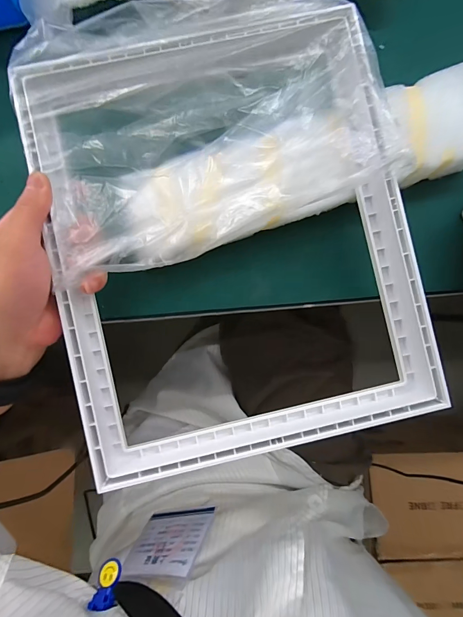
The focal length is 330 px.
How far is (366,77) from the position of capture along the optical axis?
26.0 centimetres

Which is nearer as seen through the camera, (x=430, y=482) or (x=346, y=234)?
(x=346, y=234)

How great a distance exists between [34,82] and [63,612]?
0.366 metres

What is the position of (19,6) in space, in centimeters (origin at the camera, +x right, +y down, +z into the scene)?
(-20.7, -29.3, 30.6)

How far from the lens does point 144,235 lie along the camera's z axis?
23.1 cm

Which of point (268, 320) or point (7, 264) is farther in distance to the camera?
point (268, 320)

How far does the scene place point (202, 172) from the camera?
0.244 metres

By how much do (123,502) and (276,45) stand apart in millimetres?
501

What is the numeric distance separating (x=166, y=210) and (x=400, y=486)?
801 mm

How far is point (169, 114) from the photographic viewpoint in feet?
0.841

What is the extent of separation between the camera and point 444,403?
25.9 centimetres

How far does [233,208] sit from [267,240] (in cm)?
7.2

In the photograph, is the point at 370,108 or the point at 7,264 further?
the point at 370,108

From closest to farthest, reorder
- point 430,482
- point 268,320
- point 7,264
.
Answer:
point 7,264 < point 268,320 < point 430,482

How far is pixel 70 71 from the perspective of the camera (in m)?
0.243

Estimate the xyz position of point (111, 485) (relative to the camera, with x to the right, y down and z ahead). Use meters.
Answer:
(-0.089, 0.131, 0.238)

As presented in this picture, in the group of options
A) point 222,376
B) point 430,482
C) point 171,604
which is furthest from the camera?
point 430,482

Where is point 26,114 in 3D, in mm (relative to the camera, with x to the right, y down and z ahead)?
(-154, -146, 238)

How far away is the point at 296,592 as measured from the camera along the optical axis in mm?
247

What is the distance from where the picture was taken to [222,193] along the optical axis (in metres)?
0.246

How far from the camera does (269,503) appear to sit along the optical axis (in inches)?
14.06

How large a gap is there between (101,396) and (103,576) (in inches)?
5.23

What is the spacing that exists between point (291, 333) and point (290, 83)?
0.249 metres
